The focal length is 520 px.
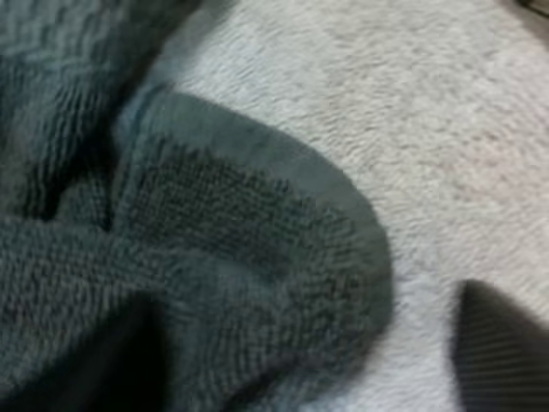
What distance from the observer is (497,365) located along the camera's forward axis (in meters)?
0.13
